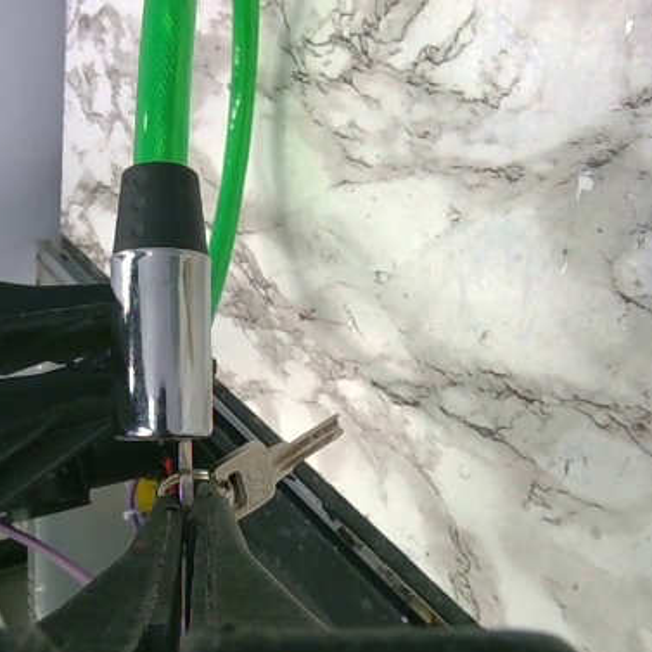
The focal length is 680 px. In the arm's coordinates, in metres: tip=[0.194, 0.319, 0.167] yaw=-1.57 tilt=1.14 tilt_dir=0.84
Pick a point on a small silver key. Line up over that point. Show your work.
Small silver key: pixel (249, 474)
Where the gripper would land: (599, 419)
Offset right in the picture ≈ -0.005 m
Offset up in the picture ≈ 0.004 m
Picture right, in the arm's axes = (cos(yaw), sin(yaw)) = (cos(-1.57), sin(-1.57)) = (0.001, -1.000)
Picture up, in the arm's axes = (-sin(yaw), cos(yaw)) = (1.000, 0.001)
Move = offset right × picture right + offset up × picture up = -0.005 × (0.001, -1.000) + 0.004 × (1.000, 0.001) = (0.004, 0.005) m
Target = tip + move = (0.194, 0.319) + (0.004, 0.005) = (0.198, 0.324) m
Length of the move = √(0.004² + 0.005²) = 0.006 m
Lined up before the move (within 0.02 m)? 0.006 < 0.02, so yes
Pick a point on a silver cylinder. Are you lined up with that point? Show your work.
Silver cylinder: pixel (161, 284)
Where the gripper would land: (599, 419)
Offset right in the picture ≈ -0.002 m
Offset up in the picture ≈ 0.049 m
Picture right, in the arm's axes = (cos(yaw), sin(yaw)) = (cos(-1.57), sin(-1.57)) = (0.001, -1.000)
Picture up, in the arm's axes = (-sin(yaw), cos(yaw)) = (1.000, 0.001)
Move = offset right × picture right + offset up × picture up = -0.002 × (0.001, -1.000) + 0.049 × (1.000, 0.001) = (0.049, 0.002) m
Target = tip + move = (0.194, 0.319) + (0.049, 0.002) = (0.243, 0.321) m
Length of the move = √(0.049² + 0.002²) = 0.049 m
Lined up (within 0.02 m)? 0.049 ≥ 0.02, so no
